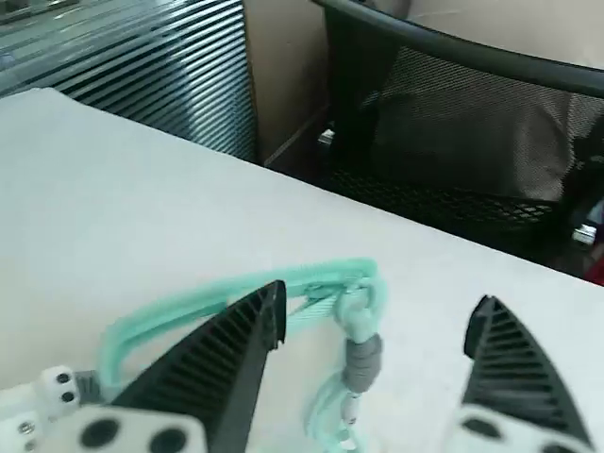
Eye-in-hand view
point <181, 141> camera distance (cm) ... 59
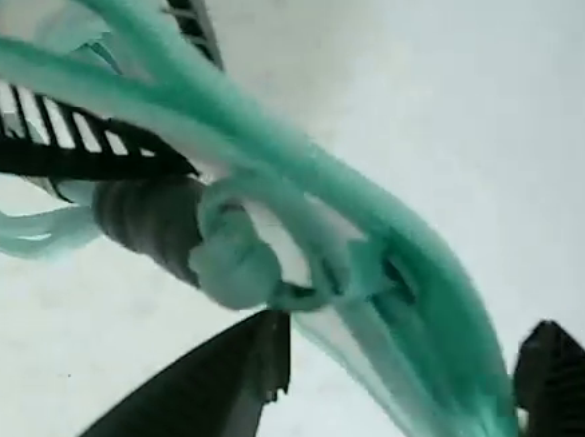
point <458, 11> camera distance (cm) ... 32
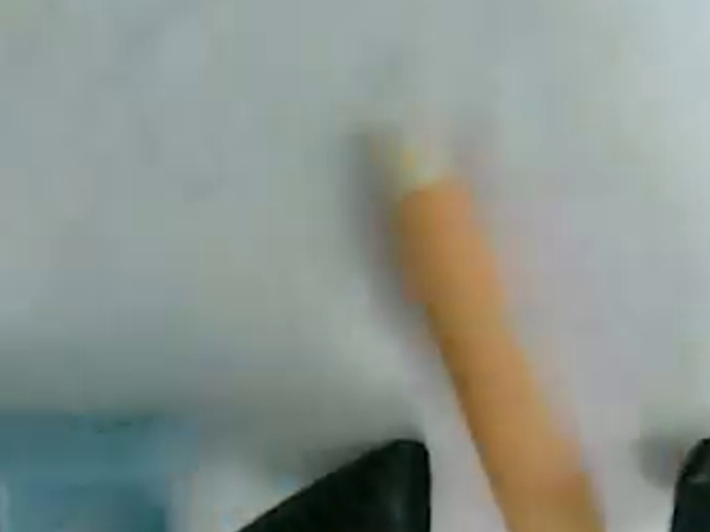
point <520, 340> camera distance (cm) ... 13
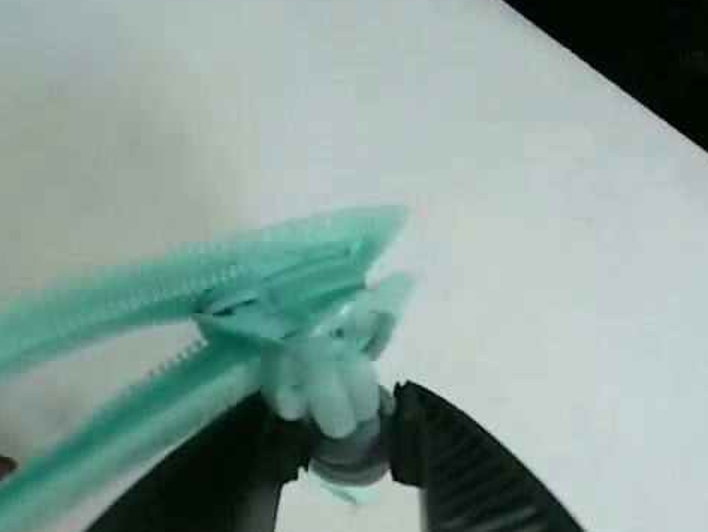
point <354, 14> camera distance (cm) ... 36
